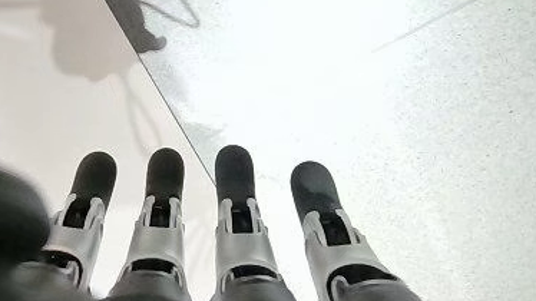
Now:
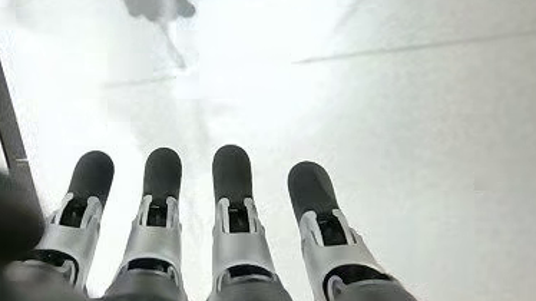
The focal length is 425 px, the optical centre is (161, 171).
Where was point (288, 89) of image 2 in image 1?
[479, 24]
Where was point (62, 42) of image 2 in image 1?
[230, 71]
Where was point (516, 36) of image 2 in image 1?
out of view
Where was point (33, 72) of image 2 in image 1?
[209, 110]
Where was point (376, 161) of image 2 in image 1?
out of view
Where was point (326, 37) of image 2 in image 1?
out of view
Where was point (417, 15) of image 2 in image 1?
out of view
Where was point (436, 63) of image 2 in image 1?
out of view
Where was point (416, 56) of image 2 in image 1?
out of view
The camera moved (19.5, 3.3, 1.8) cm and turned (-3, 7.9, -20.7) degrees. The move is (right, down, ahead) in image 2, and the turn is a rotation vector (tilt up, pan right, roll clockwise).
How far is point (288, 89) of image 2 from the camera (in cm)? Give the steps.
In image 1: (479, 24)
Lens distortion: small
With the camera's turn undone = (479, 24) rotated by (3, -7.9, 20.7) degrees = (431, 117)
Parallax in x = 431 - 288 = 143 px
Pixels from centre = 431 - 161 = 270 px
Depth = (focal length * move right - pixels from centre * move ahead) / parallax = (425 * 19.5 - 270 * 1.8) / 143 = (8287.5 - 486) / 143 = 7801.5 / 143 = 54.6 cm
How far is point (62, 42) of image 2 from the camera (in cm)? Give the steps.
In image 1: (230, 71)
Lens distortion: small
With the camera's turn undone = (230, 71) rotated by (3, -7.9, 20.7) degrees = (207, 70)
Parallax in x = 207 - 62 = 145 px
Pixels from centre = 207 - 161 = 46 px
Depth = (focal length * move right - pixels from centre * move ahead) / parallax = (425 * 19.5 - 46 * 1.8) / 145 = (8287.5 - 82.8) / 145 = 8204.7 / 145 = 56.6 cm
